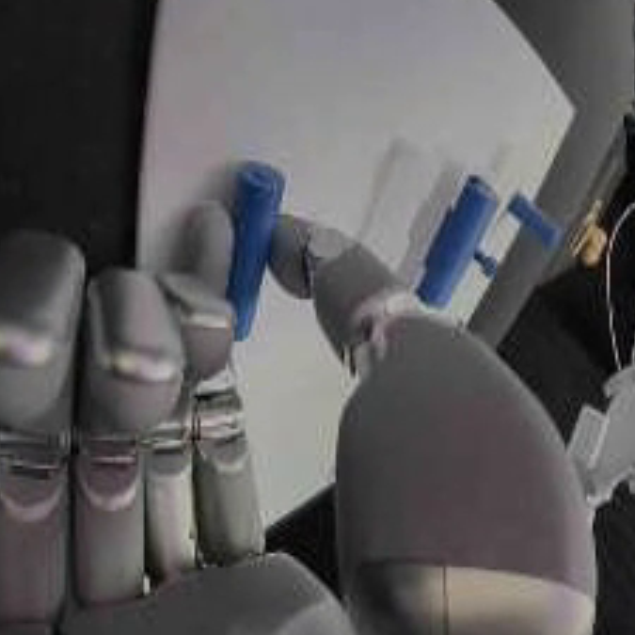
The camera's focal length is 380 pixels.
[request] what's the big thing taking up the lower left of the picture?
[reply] the grey fingers of a robot hand
[request] Report the depth value at the spot at pixel (x=596, y=328). (in centimeters)
[reply] 234.6 cm.
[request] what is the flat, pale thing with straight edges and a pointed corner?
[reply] it looks like a white board or panel lying under the blue pieces.
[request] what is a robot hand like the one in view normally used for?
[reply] it's normally used for grasping and handling objects.
